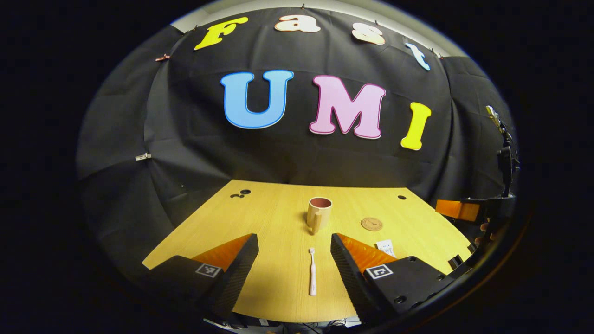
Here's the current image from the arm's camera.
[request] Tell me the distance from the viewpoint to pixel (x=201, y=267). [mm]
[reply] 64 mm from the camera.
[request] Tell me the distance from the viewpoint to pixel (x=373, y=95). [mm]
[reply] 542 mm from the camera.
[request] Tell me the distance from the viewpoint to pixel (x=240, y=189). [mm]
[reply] 710 mm from the camera.
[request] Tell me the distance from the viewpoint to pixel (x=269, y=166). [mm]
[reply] 740 mm from the camera.
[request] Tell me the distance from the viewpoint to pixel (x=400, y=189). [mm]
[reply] 760 mm from the camera.
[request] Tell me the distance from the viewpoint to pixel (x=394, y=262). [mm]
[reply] 68 mm from the camera.
